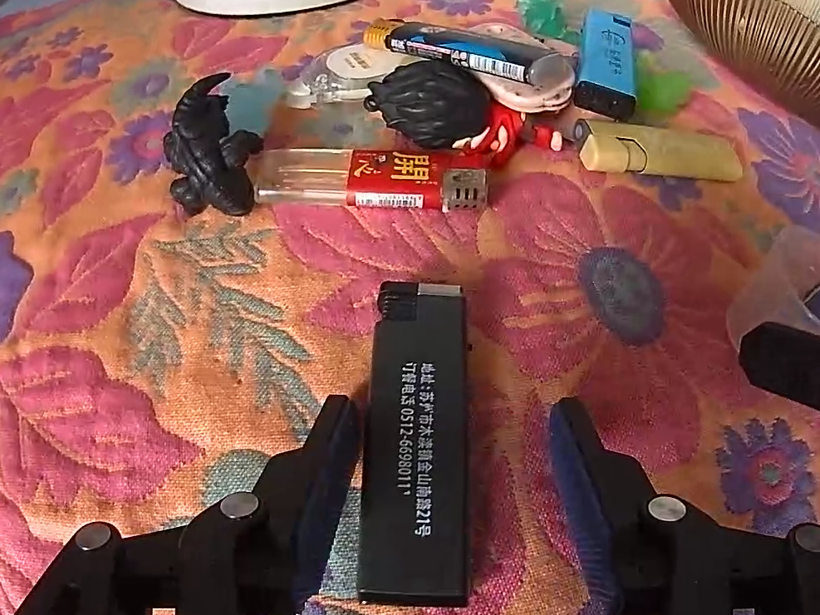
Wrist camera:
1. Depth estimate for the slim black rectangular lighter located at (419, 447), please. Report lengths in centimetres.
about 10.7 cm
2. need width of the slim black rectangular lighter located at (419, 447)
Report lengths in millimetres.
about 23 mm
